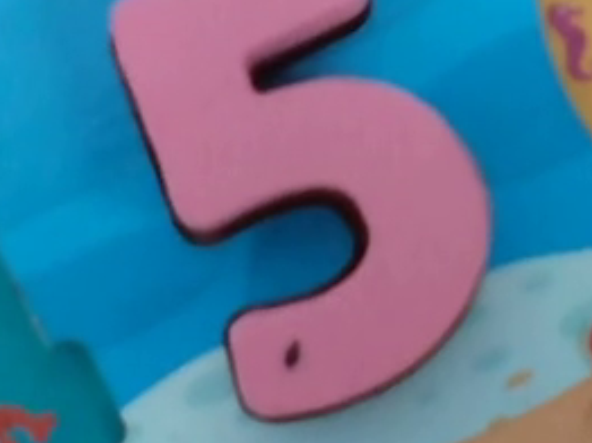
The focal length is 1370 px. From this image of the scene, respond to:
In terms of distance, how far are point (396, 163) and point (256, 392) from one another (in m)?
0.023

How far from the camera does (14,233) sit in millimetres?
124

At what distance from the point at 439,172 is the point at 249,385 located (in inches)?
0.95

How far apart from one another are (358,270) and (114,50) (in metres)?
0.028

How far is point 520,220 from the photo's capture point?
119 millimetres

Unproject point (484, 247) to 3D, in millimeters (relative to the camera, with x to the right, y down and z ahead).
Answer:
(16, 2, 116)

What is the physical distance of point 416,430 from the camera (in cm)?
12.0

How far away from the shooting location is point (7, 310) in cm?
12.5

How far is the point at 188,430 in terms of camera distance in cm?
12.2

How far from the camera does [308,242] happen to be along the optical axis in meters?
0.120

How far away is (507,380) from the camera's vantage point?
0.390ft

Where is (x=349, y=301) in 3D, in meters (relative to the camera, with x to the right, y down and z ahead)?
(0.004, 0.007, 0.116)

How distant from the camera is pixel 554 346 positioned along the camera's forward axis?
0.390 feet

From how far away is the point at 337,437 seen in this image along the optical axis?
120mm

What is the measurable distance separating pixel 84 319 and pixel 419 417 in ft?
0.100

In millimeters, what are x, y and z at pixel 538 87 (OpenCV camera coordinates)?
(21, -12, 120)

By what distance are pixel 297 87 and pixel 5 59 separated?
0.026 m
